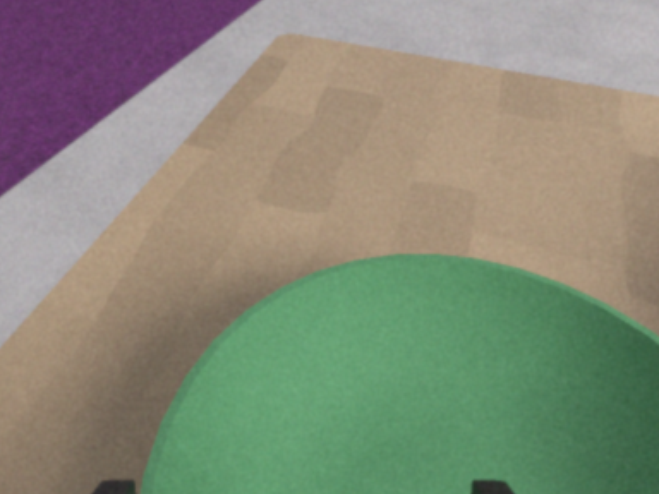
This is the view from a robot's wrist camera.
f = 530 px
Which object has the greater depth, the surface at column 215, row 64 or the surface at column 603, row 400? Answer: the surface at column 215, row 64
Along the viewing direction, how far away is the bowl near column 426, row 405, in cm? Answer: 19.8 cm
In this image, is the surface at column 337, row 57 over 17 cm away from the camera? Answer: yes
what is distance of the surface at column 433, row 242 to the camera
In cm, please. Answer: 26.9 cm
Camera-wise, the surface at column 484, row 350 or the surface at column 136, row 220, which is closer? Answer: the surface at column 484, row 350
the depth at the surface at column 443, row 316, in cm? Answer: 20.5 cm
